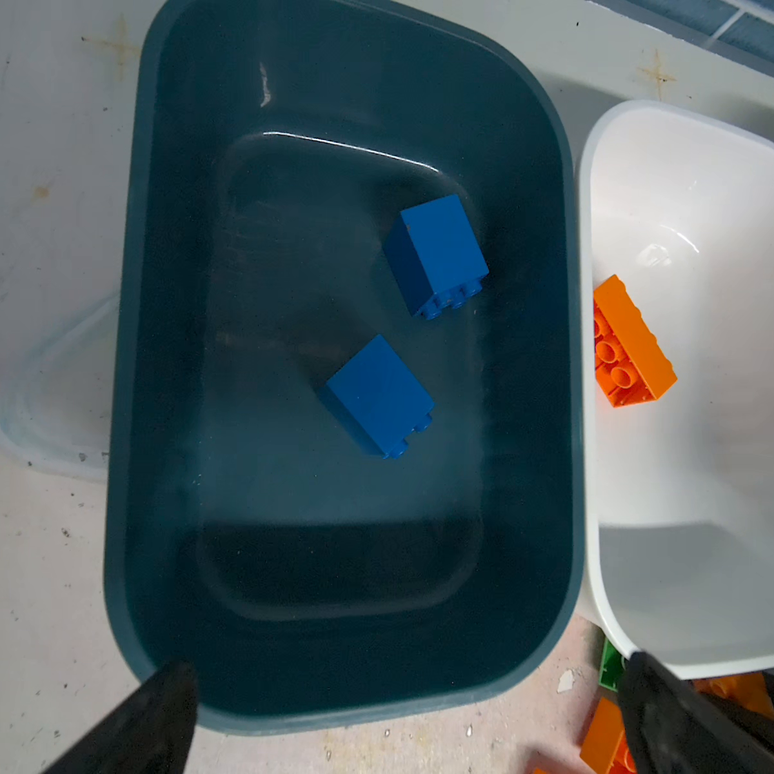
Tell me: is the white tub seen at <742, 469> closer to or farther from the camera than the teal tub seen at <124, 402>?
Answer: farther
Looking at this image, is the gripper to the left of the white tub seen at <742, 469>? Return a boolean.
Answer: True
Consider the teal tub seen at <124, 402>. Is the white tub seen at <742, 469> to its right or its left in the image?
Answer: right
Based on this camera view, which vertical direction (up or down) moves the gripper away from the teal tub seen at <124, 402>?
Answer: down
